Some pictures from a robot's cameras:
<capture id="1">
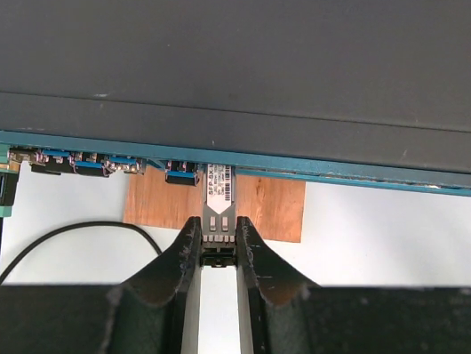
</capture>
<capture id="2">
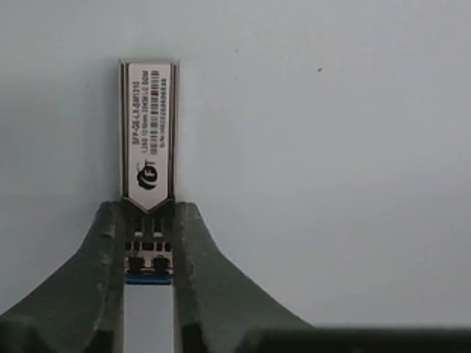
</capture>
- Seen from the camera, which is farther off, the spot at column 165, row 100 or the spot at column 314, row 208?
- I'd go with the spot at column 314, row 208.
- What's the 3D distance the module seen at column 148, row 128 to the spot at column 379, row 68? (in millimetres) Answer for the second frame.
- Best guess: 54 millimetres.
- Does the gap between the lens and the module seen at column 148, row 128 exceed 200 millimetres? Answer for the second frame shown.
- No
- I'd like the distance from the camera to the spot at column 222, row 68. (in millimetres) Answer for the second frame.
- 133 millimetres.
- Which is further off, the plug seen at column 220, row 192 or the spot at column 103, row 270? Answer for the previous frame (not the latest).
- I think the spot at column 103, row 270.
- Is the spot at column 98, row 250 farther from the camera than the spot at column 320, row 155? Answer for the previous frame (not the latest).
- Yes
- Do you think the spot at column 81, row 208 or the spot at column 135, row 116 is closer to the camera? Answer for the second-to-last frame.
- The nearer one is the spot at column 135, row 116.
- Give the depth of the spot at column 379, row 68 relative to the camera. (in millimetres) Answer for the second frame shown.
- 138 millimetres or so.
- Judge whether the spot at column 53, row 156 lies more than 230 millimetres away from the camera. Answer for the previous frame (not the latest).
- No
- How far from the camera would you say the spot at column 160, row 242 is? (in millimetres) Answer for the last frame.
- The camera is 143 millimetres from the spot at column 160, row 242.
